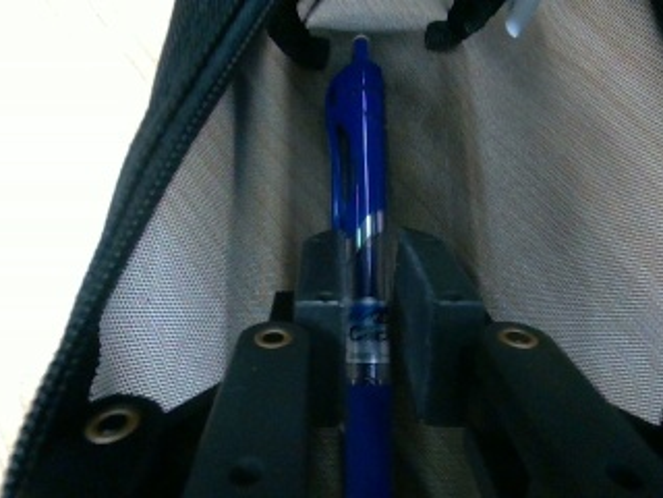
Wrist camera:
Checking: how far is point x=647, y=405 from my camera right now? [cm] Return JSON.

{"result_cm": 11.9}

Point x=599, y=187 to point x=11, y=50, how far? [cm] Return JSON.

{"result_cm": 18.1}

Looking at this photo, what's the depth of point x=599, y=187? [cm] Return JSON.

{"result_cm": 12.9}

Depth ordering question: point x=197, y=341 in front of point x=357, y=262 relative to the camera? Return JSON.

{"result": false}

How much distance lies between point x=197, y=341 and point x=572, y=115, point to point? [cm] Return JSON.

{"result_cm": 12.5}

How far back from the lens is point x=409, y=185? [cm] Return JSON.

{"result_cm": 12.9}

